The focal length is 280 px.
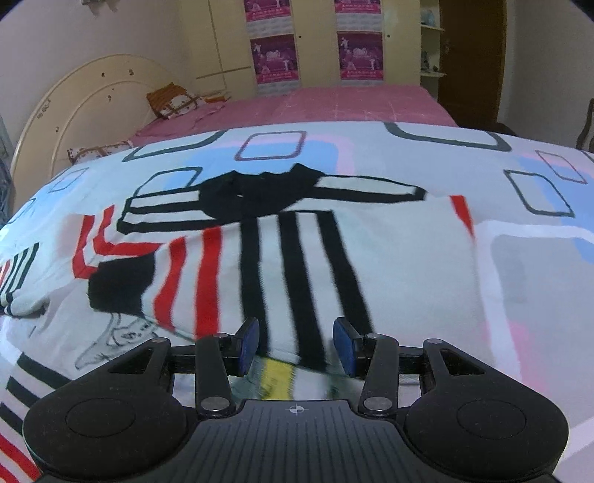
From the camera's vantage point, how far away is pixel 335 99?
140.9 cm

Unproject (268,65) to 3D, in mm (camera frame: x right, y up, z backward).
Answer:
(-247, 1696, -2020)

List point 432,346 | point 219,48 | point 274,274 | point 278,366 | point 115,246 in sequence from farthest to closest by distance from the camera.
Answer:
point 219,48, point 115,246, point 274,274, point 278,366, point 432,346

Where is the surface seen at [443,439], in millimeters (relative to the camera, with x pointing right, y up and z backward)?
(30, -36, -41)

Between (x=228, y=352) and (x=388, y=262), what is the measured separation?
163 millimetres

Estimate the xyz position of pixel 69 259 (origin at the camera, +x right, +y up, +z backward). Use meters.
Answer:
(-0.294, -0.002, -0.271)

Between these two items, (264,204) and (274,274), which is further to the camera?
(264,204)

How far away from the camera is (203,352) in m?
0.083

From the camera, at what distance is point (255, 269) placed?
0.745ft

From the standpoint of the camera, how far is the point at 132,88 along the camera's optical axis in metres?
1.316

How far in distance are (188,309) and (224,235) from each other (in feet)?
0.279

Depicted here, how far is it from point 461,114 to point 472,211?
3.105 metres

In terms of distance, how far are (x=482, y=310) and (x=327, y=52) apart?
2489 millimetres

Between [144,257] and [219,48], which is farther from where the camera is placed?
[219,48]

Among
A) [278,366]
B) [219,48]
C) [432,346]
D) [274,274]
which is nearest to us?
[432,346]

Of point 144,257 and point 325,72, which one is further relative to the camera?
point 325,72

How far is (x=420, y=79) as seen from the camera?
2.084 meters

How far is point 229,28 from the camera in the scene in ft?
5.750

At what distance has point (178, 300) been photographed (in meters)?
0.207

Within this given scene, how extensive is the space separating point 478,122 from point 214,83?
2806mm

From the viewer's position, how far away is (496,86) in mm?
2044

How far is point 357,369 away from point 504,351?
14.9cm

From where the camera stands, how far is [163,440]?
4.1 cm
